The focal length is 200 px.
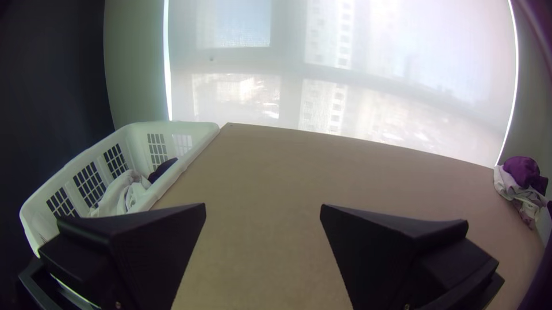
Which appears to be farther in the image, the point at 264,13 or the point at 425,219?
the point at 264,13

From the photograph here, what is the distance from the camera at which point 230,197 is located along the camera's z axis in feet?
1.02

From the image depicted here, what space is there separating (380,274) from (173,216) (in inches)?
3.27

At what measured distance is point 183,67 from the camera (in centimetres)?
76.3

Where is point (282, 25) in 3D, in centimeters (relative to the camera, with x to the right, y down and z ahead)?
(7.2, -48.8, 60.4)

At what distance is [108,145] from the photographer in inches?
20.54

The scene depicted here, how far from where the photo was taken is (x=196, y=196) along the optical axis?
1.012 ft

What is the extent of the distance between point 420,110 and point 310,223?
747 millimetres

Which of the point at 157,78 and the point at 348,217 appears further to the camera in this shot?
the point at 157,78

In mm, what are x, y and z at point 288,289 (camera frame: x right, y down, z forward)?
(28, 141, 179)

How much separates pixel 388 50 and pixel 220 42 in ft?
2.15

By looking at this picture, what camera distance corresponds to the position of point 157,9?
2.098ft

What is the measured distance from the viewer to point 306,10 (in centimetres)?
55.6

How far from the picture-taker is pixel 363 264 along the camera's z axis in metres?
0.06

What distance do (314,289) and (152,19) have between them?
111.8cm

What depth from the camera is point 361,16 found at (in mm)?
514

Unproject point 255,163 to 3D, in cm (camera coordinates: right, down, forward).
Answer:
(-1.5, 0.9, 40.4)

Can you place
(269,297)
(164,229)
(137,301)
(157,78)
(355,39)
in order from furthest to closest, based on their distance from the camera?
(157,78), (355,39), (269,297), (164,229), (137,301)

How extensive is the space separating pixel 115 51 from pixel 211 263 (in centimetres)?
124.5

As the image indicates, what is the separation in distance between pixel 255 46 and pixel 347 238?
0.75m

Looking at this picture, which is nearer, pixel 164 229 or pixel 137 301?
pixel 137 301

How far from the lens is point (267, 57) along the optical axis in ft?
2.22

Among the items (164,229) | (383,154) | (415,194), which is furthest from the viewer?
(383,154)
